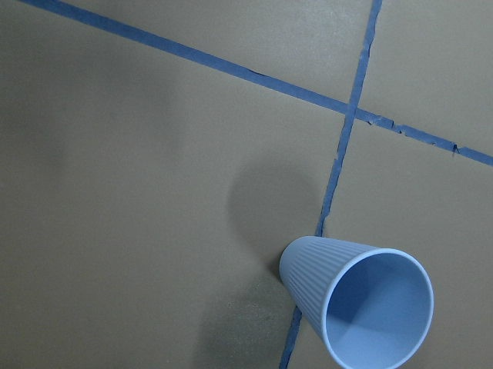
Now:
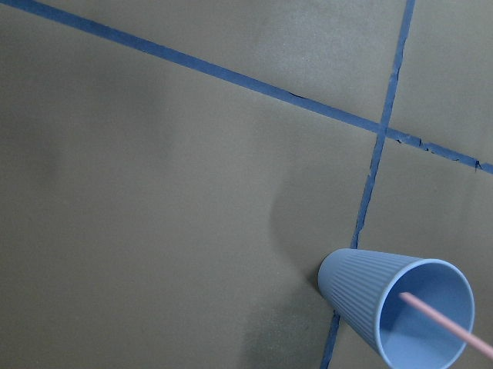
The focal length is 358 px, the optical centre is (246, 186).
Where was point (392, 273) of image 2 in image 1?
[343, 263]
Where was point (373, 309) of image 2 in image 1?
[321, 301]
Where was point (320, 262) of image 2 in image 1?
[281, 250]
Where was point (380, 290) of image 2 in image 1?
[328, 281]
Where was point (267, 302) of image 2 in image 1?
[224, 291]
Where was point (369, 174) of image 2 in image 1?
[336, 158]
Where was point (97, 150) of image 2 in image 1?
[35, 130]
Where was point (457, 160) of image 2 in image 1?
[432, 143]
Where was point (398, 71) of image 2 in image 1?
[369, 47]
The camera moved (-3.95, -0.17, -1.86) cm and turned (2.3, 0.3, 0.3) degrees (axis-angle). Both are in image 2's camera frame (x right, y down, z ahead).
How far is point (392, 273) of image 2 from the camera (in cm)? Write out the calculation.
Match in image 1: (343, 263)
Lens distortion: small
Corrected for the turn = (343, 263) rotated by (-2.3, -0.3, -0.3) degrees = (342, 278)
Parallax in x = 342 − 392 = -50 px
Pixels from centre = 342 − 246 = 96 px
Depth = (focal length × move right − pixels from centre × move ahead) / parallax = (358 × (-3.95) − 96 × (-1.86)) / (-50) = (-1414.1 − (-178.56)) / (-50) = -1235.54 / (-50) = 24.7 cm
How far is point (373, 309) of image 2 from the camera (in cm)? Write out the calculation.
Match in image 1: (321, 301)
Lens distortion: small
Corrected for the turn = (321, 301) rotated by (-2.3, -0.3, -0.3) degrees = (321, 317)
Parallax in x = 321 − 373 = -52 px
Pixels from centre = 321 − 246 = 75 px
Depth = (focal length × move right − pixels from centre × move ahead) / parallax = (358 × (-3.95) − 75 × (-1.86)) / (-52) = (-1414.1 − (-139.5)) / (-52) = -1274.6 / (-52) = 24.5 cm
